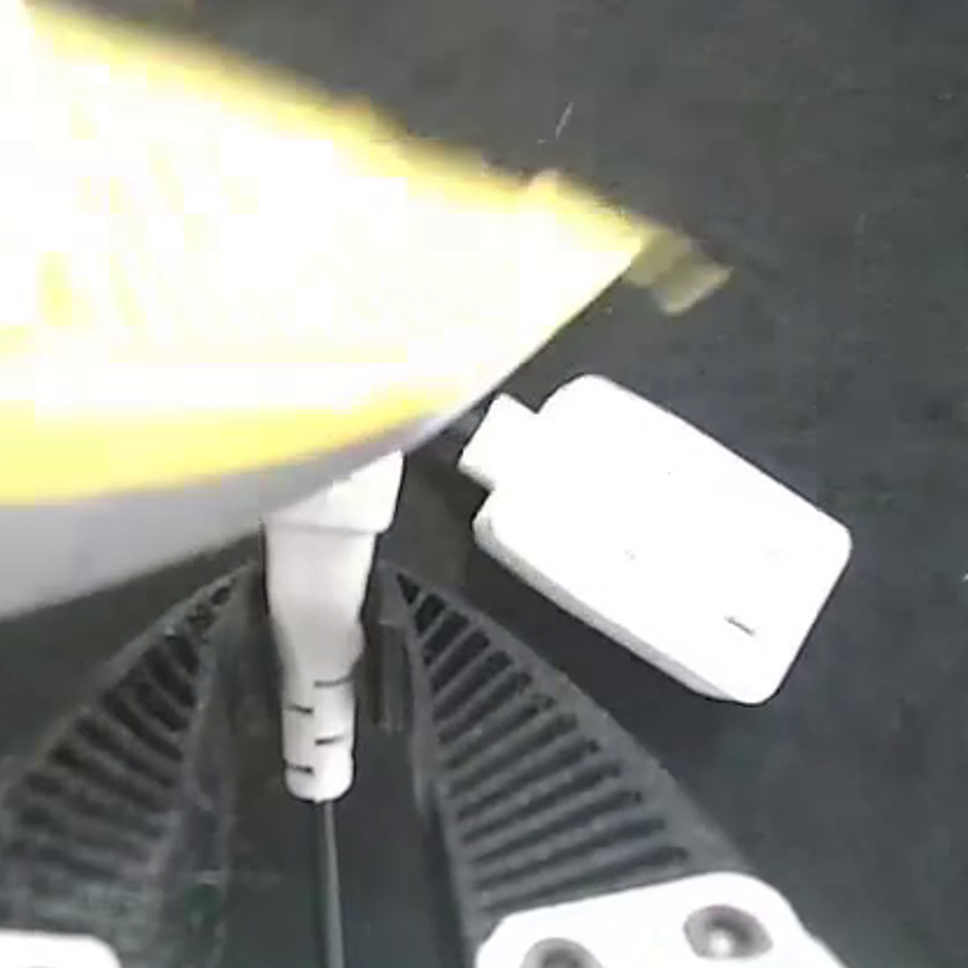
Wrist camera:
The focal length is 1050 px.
> I'd like to know the width of the white plug at (627,515). I need it in meters.
Approx. 0.032 meters.
> How far away does the white plug at (627,515) sit from the point where this was shot? I need it in meters.
Approx. 0.151 meters.
> Looking at this picture, how long is the white plug at (627,515)? I need it in meters.
Approx. 0.055 meters.
